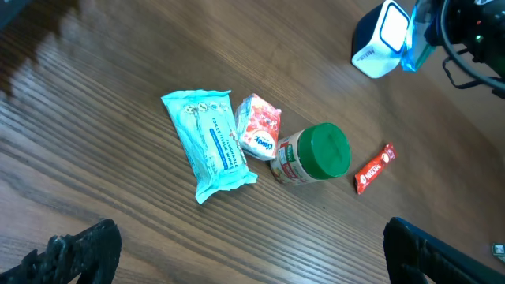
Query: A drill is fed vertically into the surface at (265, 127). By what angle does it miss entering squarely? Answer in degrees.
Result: About 0 deg.
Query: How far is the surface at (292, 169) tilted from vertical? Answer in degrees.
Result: About 1 deg.
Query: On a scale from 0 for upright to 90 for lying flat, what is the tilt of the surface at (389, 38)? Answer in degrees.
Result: About 75 deg.
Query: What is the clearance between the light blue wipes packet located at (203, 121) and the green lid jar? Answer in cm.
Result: About 4.0 cm.
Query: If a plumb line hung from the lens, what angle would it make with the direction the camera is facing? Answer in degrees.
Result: About 35 deg.
